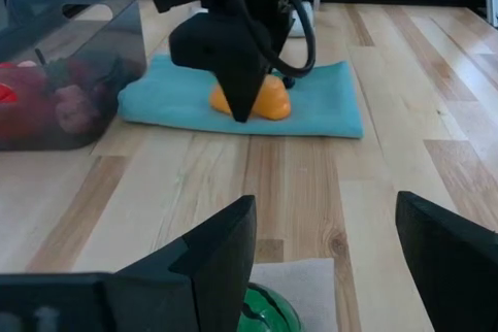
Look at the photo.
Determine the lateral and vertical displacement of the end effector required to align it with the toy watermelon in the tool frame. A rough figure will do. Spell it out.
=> left: two centimetres, down: four centimetres
